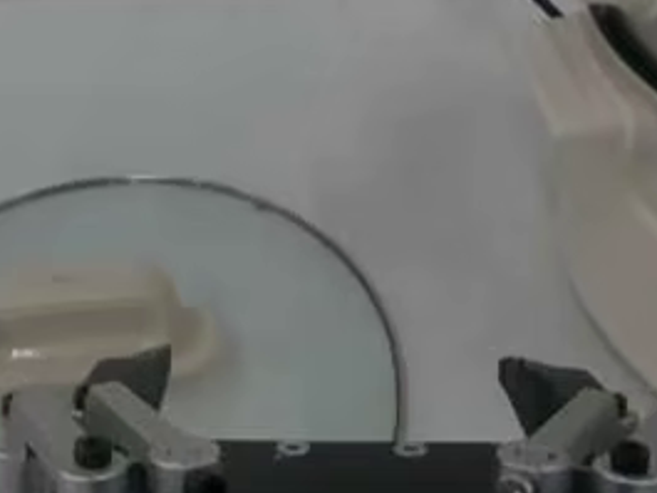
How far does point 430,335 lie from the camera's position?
1.298 feet

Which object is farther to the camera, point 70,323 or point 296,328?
point 296,328

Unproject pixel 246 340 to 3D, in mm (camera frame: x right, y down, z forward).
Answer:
(-39, 43, 387)

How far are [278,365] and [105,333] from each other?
0.261 feet

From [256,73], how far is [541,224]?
0.729 ft

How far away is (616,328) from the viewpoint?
0.369 metres

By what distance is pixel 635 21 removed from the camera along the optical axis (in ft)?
0.971

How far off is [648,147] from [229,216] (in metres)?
0.225

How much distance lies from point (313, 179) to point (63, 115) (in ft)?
0.574

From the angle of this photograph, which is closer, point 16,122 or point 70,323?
point 70,323

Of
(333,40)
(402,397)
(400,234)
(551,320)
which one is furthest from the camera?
(333,40)

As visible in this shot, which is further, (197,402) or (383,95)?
(383,95)

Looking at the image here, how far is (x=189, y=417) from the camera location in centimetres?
35.7

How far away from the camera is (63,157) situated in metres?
0.488

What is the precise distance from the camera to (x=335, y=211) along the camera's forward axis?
0.456 meters

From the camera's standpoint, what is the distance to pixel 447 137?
50.1 cm

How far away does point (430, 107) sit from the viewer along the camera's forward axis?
1.721 feet

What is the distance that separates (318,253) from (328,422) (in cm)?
10.0

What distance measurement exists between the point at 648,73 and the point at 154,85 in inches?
13.54

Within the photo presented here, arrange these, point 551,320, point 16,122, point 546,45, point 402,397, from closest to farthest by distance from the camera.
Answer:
point 546,45, point 402,397, point 551,320, point 16,122

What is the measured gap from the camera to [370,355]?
380 millimetres

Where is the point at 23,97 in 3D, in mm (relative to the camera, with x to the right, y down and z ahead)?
(-205, -99, 531)

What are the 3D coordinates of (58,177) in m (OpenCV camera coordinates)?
(-0.160, -0.041, 0.475)
